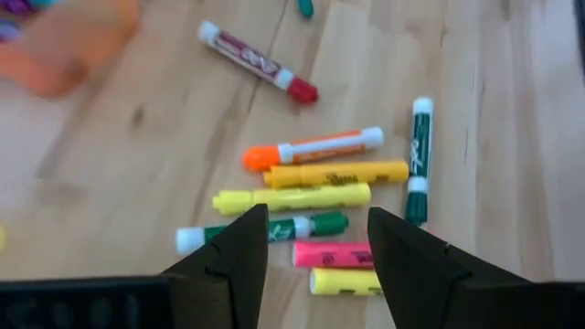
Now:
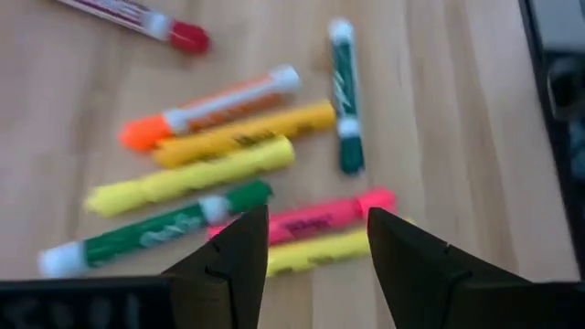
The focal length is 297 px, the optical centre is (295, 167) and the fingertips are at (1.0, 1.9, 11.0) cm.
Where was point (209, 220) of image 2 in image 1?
[296, 235]
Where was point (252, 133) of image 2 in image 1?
[340, 174]
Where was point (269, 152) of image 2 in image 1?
[350, 191]
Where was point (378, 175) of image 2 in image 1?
[437, 230]
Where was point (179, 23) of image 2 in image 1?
[298, 79]
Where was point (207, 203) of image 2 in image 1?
[297, 221]
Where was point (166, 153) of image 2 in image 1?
[274, 175]
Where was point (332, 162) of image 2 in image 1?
[400, 210]
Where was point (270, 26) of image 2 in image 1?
[365, 91]
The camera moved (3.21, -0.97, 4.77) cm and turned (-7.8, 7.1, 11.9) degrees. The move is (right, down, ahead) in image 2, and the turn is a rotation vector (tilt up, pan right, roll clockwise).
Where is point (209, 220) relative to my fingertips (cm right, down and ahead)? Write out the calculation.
Same point in image 1: (296, 235)
Lens distortion: small
Corrected for the turn = (296, 235) rotated by (7.8, -7.1, -11.9) degrees = (269, 196)
Disparity in x = 269 - 209 = 60 px
Pixels from centre = 269 - 295 = -26 px
Depth = (focal length × move right - pixels from centre × move ahead) / disparity = (297 × 3.21 - (-26) × 4.77) / 60 = (953.37 - (-124.02)) / 60 = 1077.39 / 60 = 18.0 cm
Right of the camera = (x - centre x) × depth / focal length = (209 - 295) × 18.0 / 297 = -5.2 cm
Down from the camera = (y - centre y) × depth / focal length = (220 - 167) × 18.0 / 297 = 3.2 cm
From the fingertips = (right, down, depth) - fingertips = (-5.2, 3.2, 18.0) - (1.0, 1.9, 11.0) = (-6.2, 1.3, 7.0) cm
Between the fingers? no
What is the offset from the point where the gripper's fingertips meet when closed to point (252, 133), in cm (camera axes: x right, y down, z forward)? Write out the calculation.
Same point in image 1: (340, 174)
Lens distortion: small
Corrected for the turn = (340, 174) rotated by (7.8, -7.1, -11.9) degrees = (300, 128)
Disparity in x = 300 - 252 = 48 px
Pixels from centre = 300 - 295 = 5 px
Depth = (focal length × move right - pixels from centre × move ahead) / disparity = (297 × 3.21 - 5 × 4.77) / 48 = (953.37 - 23.85) / 48 = 929.52 / 48 = 19.4 cm
Right of the camera = (x - centre x) × depth / focal length = (252 - 295) × 19.4 / 297 = -2.8 cm
Down from the camera = (y - centre y) × depth / focal length = (133 - 167) × 19.4 / 297 = -2.2 cm
From the fingertips = (right, down, depth) - fingertips = (-2.8, -2.2, 19.4) - (1.0, 1.9, 11.0) = (-3.8, -4.1, 8.4) cm
Between the fingers? no
